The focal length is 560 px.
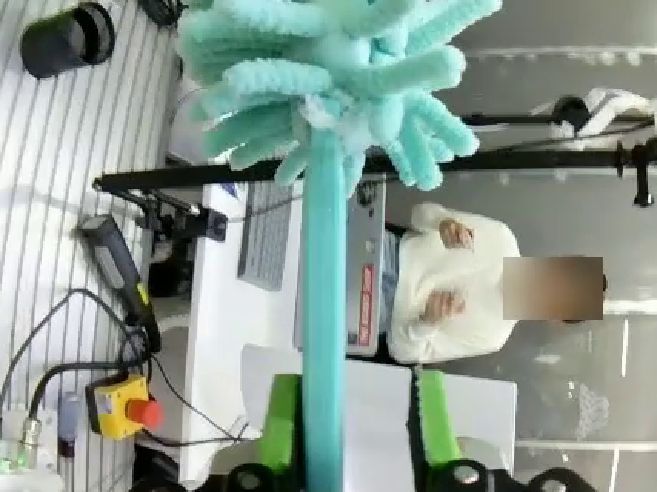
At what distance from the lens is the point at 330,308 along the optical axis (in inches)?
4.79

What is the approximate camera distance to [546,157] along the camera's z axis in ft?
1.466

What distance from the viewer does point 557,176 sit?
2417mm

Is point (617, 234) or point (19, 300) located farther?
point (617, 234)

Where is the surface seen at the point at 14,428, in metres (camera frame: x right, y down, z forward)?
(-0.380, 0.220, 0.578)

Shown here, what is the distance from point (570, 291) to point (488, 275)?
25.9cm

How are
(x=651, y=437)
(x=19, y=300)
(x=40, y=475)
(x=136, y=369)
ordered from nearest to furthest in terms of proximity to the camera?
1. (x=40, y=475)
2. (x=19, y=300)
3. (x=136, y=369)
4. (x=651, y=437)

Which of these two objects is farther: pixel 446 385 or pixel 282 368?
pixel 282 368

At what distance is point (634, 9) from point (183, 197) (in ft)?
8.465

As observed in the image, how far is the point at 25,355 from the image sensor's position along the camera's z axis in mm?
626

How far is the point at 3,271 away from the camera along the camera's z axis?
603 mm

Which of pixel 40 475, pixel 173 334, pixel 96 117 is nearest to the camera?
pixel 40 475

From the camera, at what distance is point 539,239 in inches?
94.79

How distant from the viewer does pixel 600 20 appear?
7.929 feet

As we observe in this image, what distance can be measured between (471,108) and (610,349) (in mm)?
1322

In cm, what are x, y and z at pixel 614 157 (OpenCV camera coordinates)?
(23.9, -7.4, 42.2)

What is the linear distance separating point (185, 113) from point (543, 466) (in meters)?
2.135

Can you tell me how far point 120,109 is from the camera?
79.5cm

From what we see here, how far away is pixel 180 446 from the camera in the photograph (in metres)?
0.790

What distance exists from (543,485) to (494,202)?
99.83 inches

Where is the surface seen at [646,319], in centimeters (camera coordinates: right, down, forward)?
(139.6, 31.8, 216.0)

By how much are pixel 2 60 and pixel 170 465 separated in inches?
25.39
